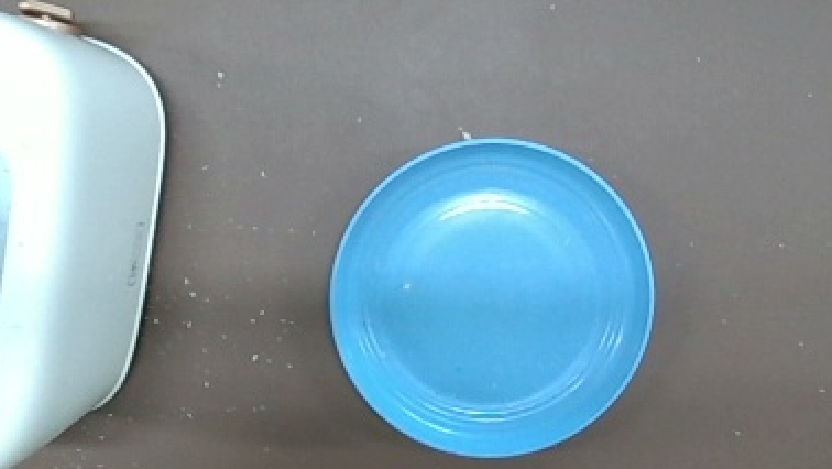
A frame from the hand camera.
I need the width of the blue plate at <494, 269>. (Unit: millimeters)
197 mm
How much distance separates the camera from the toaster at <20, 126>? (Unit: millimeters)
368 mm
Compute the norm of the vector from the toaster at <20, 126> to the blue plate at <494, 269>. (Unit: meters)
0.284 m
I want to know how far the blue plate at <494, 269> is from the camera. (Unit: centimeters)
53.5 cm
